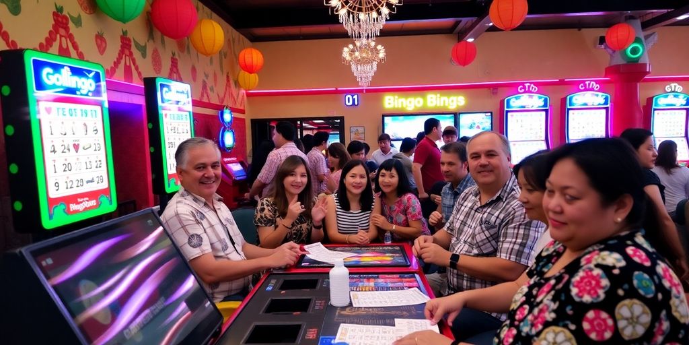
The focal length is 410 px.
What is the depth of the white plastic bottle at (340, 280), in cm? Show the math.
Edge pixels: (339, 259), (340, 307)
Real size ≈ 18.5 cm
Size in pixels = sqrt((340 - 339)^2 + (307 - 259)^2) = 48 px
Distance = focal length * real size / size in pixels = 410 * 18.5 / 48 = 158.0 cm
